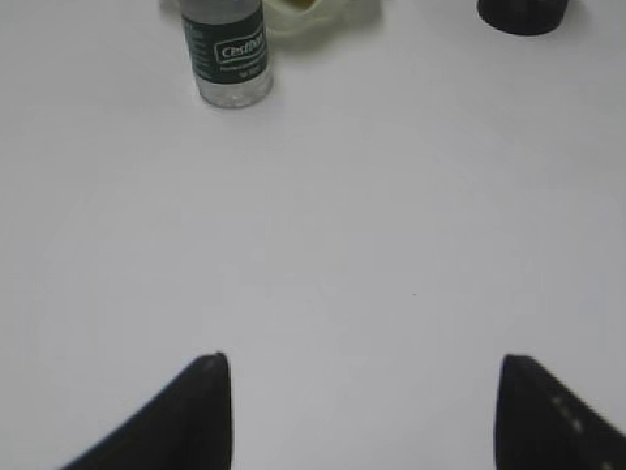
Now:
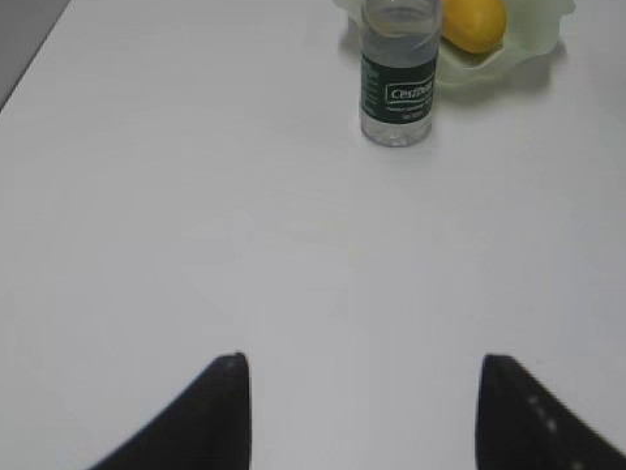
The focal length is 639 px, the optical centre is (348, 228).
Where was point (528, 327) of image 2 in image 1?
[403, 264]
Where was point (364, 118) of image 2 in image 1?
[200, 82]
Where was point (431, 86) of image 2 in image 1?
[262, 38]
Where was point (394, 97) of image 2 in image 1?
[225, 56]
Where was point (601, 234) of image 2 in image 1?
[455, 159]
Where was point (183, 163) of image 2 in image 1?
[6, 167]
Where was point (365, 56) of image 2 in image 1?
[185, 17]
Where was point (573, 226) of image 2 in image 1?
[428, 156]
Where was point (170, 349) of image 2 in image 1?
[33, 374]
